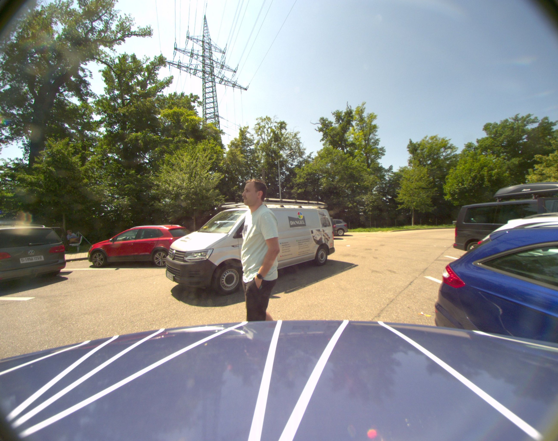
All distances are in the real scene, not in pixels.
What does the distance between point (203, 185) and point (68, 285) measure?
11380 millimetres

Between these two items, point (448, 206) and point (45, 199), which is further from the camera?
point (448, 206)

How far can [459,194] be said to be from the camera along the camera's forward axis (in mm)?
25163

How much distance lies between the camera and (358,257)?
826 cm

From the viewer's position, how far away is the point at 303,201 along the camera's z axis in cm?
2635

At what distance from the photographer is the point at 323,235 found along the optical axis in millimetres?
6517

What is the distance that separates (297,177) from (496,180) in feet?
77.4

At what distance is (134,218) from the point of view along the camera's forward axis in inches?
775

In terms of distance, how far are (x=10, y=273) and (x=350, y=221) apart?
34.2 m

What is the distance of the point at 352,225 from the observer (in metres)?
31.4

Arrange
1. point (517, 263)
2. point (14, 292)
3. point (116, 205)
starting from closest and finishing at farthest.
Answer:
point (517, 263)
point (14, 292)
point (116, 205)

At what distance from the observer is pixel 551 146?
1408 centimetres

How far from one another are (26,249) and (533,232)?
1112 centimetres

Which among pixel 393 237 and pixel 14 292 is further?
pixel 393 237

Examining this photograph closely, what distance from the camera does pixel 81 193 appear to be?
12.2m

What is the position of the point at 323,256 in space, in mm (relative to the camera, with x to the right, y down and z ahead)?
(1423, 1127, 6485)

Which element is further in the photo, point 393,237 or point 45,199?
point 393,237

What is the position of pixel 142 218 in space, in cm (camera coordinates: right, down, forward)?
(-1425, -47, 2027)

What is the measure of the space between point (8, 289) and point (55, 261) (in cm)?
127

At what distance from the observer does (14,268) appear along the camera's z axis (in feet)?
16.1

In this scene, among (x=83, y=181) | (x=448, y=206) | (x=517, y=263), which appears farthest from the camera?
(x=448, y=206)

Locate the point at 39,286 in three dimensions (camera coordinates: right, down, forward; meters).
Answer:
(-6.91, 1.82, 5.64)

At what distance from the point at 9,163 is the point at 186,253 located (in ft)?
90.7
